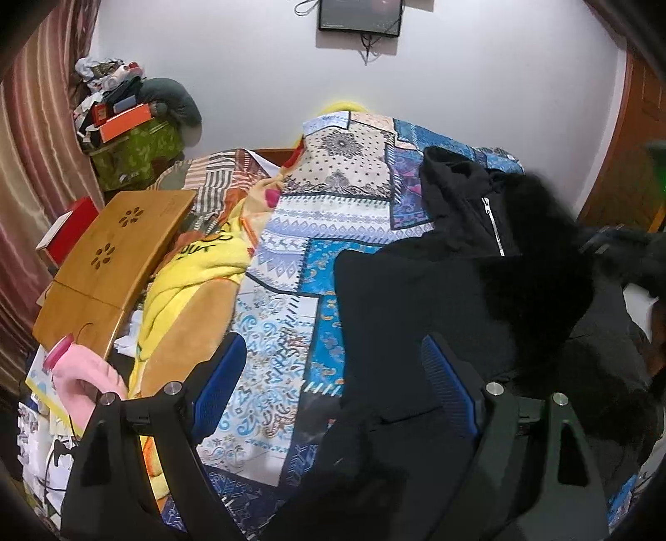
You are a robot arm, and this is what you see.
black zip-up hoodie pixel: <420, 299>
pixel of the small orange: not found
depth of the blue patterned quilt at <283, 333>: 30.1 centimeters
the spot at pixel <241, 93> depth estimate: 110.7 centimeters
